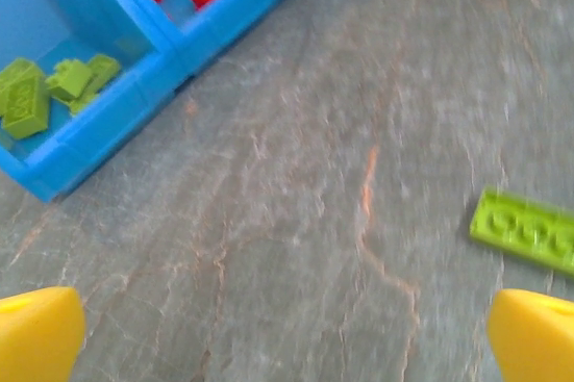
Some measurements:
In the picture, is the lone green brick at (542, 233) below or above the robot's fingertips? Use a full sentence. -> The lone green brick at (542, 233) appears above the robot's fingertips in the picture.
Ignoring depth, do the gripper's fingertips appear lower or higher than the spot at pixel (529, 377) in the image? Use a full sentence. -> In the image, the gripper's fingertips appear higher than the spot at pixel (529, 377).
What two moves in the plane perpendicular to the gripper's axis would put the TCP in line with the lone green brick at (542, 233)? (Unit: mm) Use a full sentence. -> The sideways and vertical offset from the gripper's axis to the lone green brick at (542, 233) is 145 mm to the right and 67 mm down.
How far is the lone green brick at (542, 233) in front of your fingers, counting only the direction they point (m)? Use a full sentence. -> In the pointing direction, the distance still to close between the jaws and the lone green brick at (542, 233) is 0.120 m.
